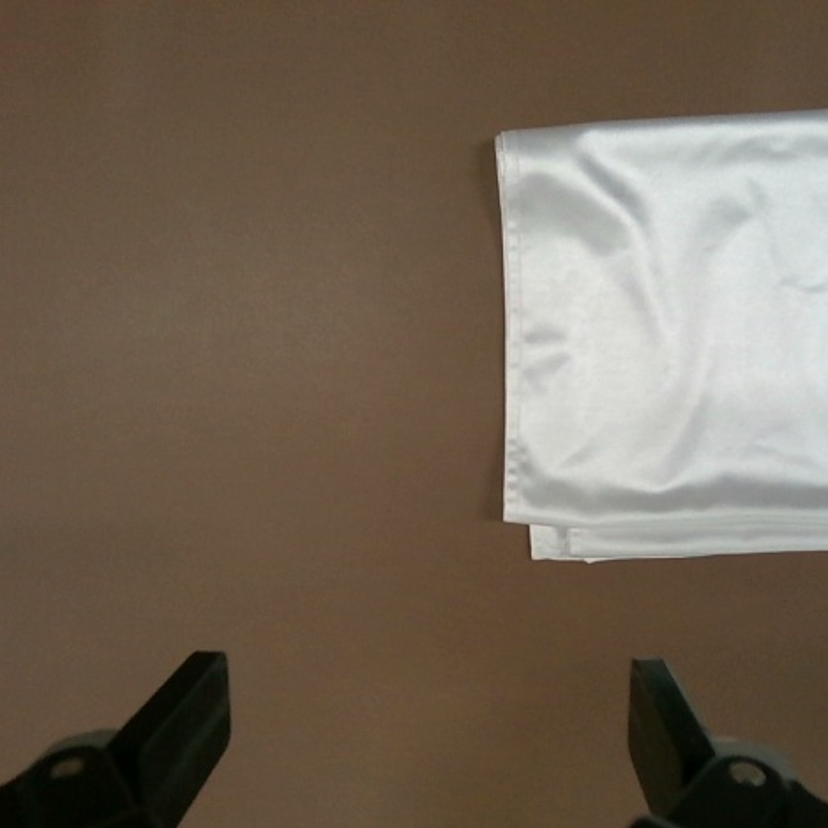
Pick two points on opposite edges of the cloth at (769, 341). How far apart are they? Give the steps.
Physical span ≈ 35.0 cm
Edges: (760, 115), (778, 549)
Span in pixels = √((778 − 760)² + (549 − 115)²) = 434 px
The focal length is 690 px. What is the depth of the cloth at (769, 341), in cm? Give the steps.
Distance from the camera = focal length × physical span / span in pixels = 690 × 35.0 / 434 = 55.6 cm
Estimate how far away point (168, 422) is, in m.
0.581
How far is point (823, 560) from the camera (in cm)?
57.8
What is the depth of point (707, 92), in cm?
53.8
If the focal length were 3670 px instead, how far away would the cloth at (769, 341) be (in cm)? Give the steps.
Distance from the camera = focal length × physical span / span in pixels = 3670 × 35.0 / 434 = 296.0 cm
